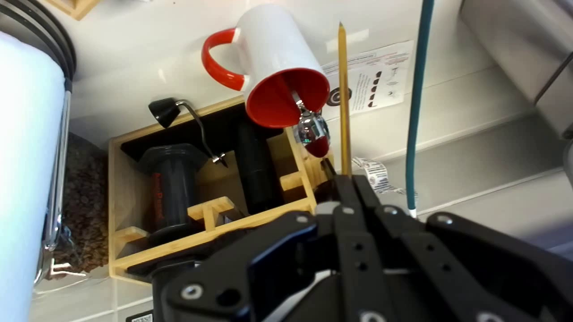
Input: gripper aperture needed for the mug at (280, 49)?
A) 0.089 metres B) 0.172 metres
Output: A
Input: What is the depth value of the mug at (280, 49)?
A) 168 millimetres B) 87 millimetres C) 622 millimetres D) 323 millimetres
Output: D
